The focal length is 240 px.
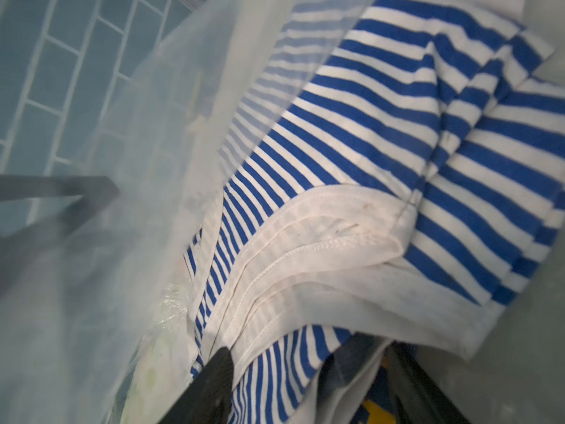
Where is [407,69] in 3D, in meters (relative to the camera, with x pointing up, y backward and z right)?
(0.061, -0.105, 0.057)

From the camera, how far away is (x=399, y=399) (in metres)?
0.076

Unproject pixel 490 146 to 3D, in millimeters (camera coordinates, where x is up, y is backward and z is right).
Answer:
(23, -83, 79)

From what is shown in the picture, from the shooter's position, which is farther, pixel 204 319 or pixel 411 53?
pixel 204 319

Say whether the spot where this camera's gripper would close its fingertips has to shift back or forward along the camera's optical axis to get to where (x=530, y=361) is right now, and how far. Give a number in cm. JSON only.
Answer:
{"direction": "back", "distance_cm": 2.9}

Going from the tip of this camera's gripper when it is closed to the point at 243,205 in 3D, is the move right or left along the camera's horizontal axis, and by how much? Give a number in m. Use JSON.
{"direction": "left", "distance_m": 0.039}

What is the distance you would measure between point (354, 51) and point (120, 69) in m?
0.462

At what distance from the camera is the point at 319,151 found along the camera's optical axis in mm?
130

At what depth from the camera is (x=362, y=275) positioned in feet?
0.337

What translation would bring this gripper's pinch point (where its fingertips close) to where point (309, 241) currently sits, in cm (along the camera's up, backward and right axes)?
(3.8, -3.1, 0.4)

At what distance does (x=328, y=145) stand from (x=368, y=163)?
0.027 m

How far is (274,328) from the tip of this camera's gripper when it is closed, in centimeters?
3.8

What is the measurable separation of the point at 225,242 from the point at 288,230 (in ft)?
0.267

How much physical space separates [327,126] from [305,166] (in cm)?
2.4

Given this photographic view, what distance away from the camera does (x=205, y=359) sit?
0.184 meters

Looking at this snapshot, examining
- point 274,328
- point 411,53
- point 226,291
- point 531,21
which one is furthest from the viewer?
point 226,291

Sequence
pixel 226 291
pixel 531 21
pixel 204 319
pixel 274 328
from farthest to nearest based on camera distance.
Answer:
pixel 204 319
pixel 226 291
pixel 274 328
pixel 531 21

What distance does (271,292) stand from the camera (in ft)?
0.451

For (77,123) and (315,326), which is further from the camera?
(77,123)

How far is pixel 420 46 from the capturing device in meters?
0.102

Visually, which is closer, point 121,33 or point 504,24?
point 504,24

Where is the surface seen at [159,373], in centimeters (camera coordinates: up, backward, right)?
(-19.7, -32.4, -15.8)

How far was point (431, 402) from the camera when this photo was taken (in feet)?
0.195

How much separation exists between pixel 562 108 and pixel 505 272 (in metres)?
0.056

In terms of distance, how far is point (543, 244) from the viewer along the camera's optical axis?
73 millimetres

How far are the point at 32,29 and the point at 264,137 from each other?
44.1 centimetres

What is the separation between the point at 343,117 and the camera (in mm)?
122
